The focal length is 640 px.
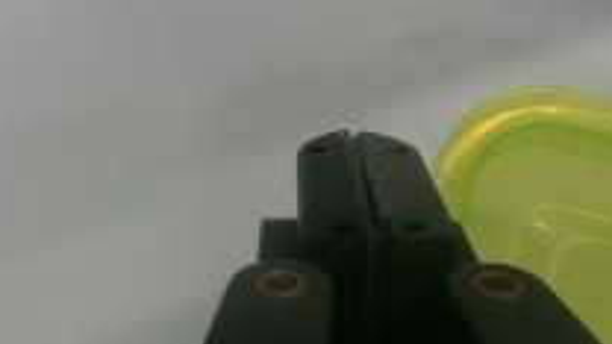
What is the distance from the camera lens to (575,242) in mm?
165

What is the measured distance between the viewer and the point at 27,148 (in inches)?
6.05

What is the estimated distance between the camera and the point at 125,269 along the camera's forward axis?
150mm

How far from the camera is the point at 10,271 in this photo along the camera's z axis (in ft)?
0.49

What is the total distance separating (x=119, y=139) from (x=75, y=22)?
1.28 inches

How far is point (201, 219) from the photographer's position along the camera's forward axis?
0.505ft

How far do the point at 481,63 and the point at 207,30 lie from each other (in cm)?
7.2

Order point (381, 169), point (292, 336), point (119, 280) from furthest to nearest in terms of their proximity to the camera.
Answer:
point (119, 280), point (381, 169), point (292, 336)

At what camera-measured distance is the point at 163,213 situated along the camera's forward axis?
153 millimetres

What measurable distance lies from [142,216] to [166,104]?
2.8 centimetres

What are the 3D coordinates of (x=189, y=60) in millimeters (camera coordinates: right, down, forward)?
(-29, -28, 162)

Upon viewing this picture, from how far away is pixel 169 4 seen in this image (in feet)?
0.54

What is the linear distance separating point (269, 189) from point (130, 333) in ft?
0.15

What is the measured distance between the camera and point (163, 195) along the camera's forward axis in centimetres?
15.4

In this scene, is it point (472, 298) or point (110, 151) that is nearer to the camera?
point (472, 298)

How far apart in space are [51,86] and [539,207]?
0.416 ft

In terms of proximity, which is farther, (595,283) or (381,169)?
(595,283)

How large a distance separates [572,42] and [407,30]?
1.82 inches

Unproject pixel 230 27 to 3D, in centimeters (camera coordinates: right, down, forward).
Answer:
(-1.9, -3.7, 16.5)

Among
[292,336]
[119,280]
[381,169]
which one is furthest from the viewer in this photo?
[119,280]

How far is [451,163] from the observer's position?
0.533 ft

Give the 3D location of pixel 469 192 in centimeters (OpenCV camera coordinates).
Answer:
(4.2, 0.5, 16.3)

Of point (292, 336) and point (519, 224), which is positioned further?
point (519, 224)
